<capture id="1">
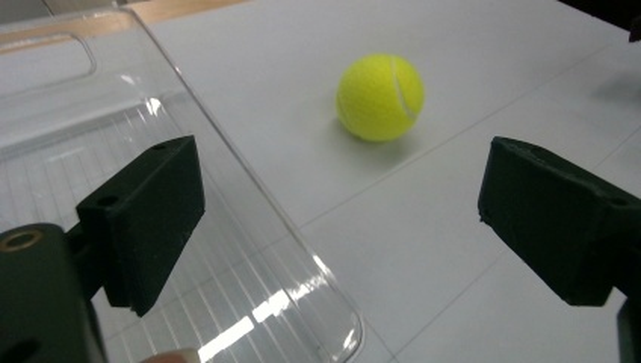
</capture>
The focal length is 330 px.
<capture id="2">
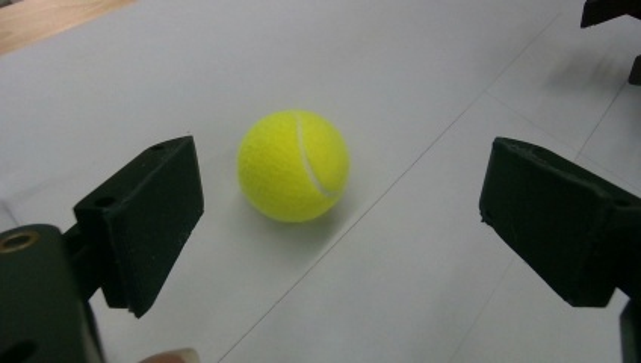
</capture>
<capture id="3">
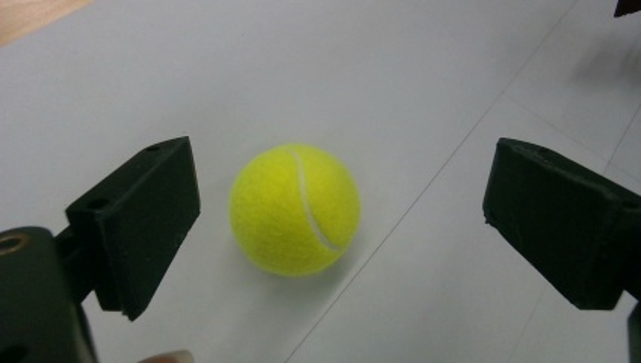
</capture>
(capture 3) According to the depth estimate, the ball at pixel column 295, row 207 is 6 in from the camera.
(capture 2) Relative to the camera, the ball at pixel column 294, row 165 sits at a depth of 7 in.
